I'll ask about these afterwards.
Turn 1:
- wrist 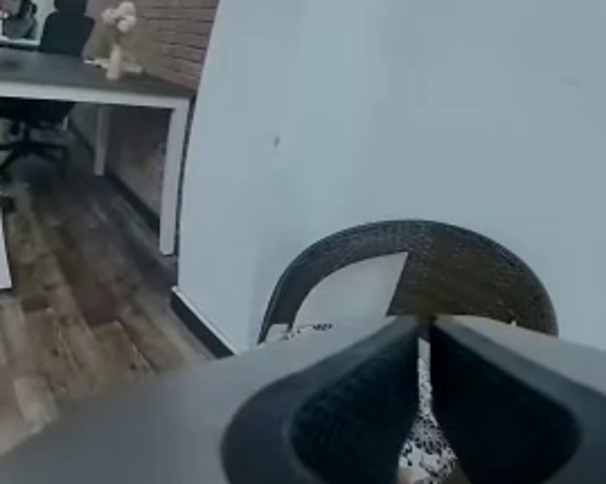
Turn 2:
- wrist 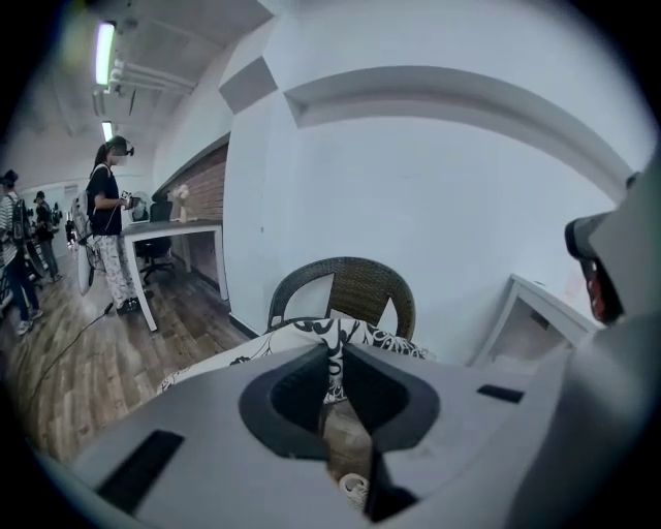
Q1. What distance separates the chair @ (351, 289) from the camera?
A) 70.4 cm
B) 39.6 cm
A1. A

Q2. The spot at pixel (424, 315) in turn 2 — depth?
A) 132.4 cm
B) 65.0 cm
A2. B

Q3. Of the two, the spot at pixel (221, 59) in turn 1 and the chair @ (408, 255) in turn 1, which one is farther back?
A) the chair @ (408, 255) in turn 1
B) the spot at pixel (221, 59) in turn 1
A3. B

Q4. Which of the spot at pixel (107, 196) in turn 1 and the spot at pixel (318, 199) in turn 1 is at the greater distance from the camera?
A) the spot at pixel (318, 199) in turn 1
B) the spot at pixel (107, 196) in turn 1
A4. B

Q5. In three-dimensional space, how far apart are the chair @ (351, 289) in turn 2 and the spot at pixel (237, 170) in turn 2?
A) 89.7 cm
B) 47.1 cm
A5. A

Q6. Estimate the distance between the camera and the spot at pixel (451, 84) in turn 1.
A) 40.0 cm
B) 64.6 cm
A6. B

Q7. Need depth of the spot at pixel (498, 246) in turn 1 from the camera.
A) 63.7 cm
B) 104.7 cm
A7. A

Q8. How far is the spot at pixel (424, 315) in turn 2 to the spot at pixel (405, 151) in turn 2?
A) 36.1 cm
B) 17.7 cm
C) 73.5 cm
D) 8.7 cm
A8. C

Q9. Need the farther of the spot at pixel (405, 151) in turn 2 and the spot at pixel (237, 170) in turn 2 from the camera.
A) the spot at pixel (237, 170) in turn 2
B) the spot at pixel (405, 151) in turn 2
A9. A

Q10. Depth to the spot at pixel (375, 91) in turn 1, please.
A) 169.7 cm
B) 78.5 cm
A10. B

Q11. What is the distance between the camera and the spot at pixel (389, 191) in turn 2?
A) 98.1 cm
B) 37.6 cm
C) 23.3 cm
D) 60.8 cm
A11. D

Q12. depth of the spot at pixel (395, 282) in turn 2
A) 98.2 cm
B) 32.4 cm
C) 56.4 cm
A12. C

